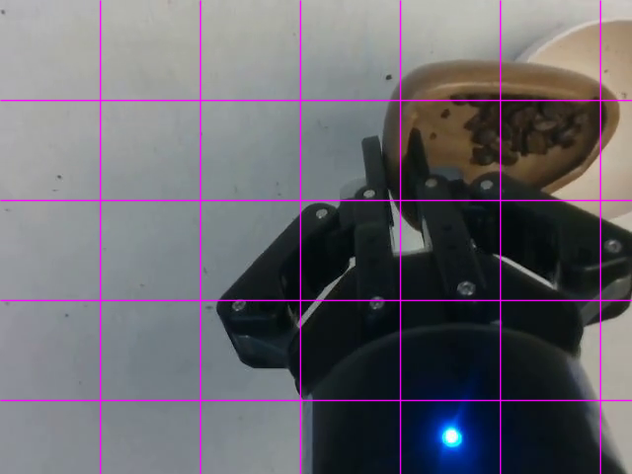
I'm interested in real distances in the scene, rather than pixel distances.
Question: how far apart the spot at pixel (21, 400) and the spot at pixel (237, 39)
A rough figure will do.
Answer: 355 millimetres.

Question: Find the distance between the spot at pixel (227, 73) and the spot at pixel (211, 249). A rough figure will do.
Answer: 127 millimetres.

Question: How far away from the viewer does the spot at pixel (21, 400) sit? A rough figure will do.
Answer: 508 millimetres.

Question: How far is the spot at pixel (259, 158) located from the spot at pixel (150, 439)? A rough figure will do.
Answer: 286 millimetres.

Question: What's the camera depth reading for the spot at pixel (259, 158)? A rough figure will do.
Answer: 397 millimetres.

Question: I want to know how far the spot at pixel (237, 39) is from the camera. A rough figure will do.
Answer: 360 millimetres.

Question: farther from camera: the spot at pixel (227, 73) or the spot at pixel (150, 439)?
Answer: The spot at pixel (150, 439).

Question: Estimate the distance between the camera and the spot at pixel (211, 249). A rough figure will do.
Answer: 432 millimetres.

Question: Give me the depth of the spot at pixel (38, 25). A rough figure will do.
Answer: 357 millimetres.

